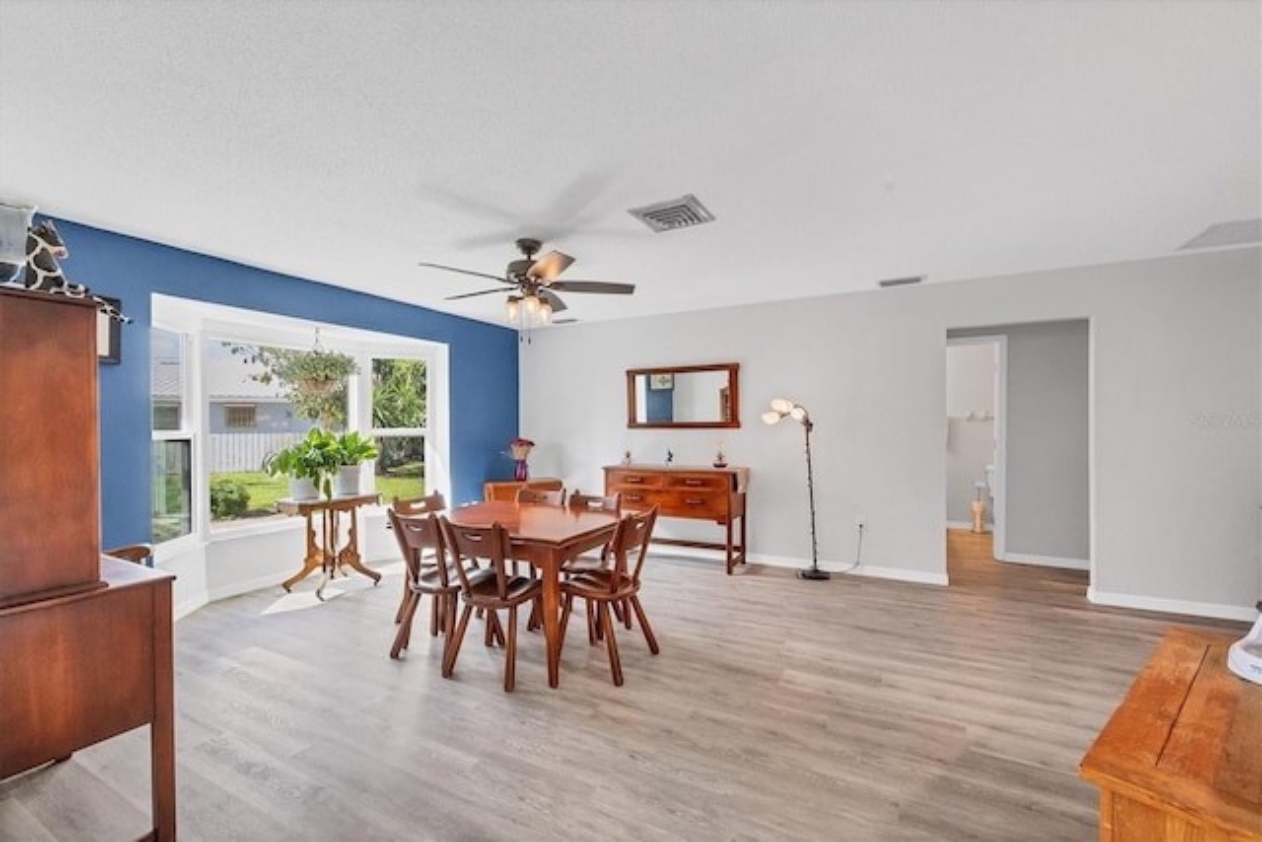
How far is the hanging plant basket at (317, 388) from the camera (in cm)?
455.3
